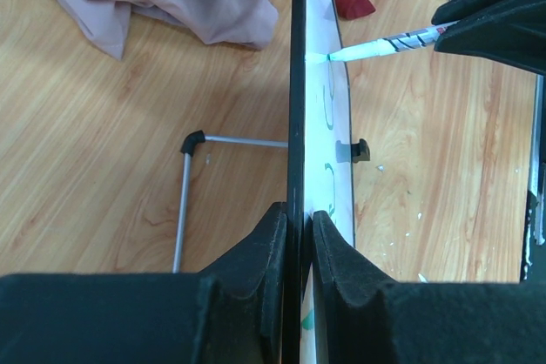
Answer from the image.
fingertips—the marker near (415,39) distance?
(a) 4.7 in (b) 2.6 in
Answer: (a) 4.7 in
